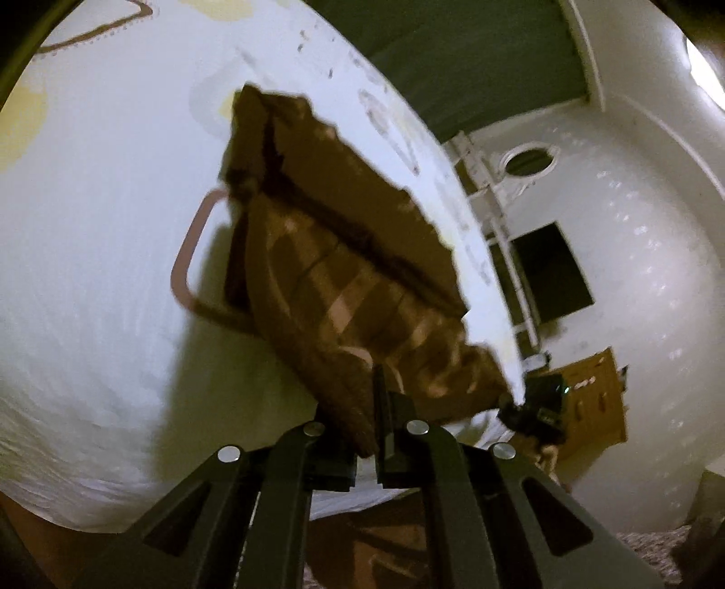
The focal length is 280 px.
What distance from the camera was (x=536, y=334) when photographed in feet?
5.800

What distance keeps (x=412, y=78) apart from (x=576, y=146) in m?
1.962

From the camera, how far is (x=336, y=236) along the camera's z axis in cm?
22.7

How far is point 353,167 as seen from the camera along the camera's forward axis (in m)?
0.312

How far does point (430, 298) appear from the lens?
0.342 meters

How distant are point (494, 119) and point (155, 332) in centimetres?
371.7

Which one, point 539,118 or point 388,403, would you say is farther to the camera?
point 539,118

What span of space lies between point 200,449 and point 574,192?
3.109 m

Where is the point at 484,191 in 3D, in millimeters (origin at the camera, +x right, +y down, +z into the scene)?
(1116, -1047, 2286)

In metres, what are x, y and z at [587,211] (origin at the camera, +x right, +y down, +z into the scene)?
(2.096, -0.866, 1.902)

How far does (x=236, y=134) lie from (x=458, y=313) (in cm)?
37.8

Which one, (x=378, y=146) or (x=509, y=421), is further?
(x=378, y=146)

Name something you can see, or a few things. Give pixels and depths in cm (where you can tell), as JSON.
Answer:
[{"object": "small brown garment", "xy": [345, 253], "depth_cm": 22.9}, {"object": "wooden cabinet", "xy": [593, 399], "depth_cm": 122.6}, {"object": "white bed sheet", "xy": [91, 272]}]

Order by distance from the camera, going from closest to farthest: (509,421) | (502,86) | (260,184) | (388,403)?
(388,403)
(260,184)
(509,421)
(502,86)

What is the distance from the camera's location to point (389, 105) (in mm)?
795

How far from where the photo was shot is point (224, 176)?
6.19 inches

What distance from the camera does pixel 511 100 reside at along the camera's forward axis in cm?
227.2

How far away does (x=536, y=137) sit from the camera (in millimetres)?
2400
